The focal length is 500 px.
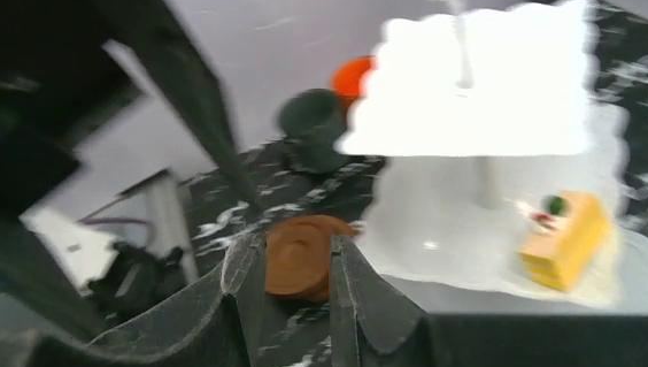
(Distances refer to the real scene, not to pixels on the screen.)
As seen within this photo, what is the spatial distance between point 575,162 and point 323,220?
293mm

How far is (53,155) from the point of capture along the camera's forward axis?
218 millimetres

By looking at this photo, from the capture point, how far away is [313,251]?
1.895 feet

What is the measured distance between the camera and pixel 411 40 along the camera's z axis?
1.265 feet

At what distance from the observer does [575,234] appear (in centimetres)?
34.0

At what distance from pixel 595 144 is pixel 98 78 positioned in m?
0.38

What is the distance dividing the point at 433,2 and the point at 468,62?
54.9 cm

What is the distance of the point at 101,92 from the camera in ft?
0.71

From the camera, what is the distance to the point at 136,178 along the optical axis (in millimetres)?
828

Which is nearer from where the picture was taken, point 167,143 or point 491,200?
point 491,200

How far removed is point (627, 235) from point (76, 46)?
496 mm

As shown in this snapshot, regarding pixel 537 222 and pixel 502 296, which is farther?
pixel 502 296

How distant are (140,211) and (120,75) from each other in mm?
616

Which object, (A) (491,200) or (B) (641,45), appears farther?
(B) (641,45)

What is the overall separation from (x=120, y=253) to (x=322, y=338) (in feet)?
0.76

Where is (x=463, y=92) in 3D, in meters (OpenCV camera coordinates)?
(0.094, -0.061, 0.337)

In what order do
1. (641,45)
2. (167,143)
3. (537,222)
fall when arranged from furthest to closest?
(167,143) → (641,45) → (537,222)

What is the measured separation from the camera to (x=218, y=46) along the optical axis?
0.74 m

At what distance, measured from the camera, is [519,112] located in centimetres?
30.5

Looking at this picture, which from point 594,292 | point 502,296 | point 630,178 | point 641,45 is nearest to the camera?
point 594,292

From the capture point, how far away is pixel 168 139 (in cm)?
80.5

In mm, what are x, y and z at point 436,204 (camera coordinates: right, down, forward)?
(98, 18, 436)

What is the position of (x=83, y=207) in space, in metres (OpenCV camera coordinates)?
(-0.400, 0.040, 0.822)
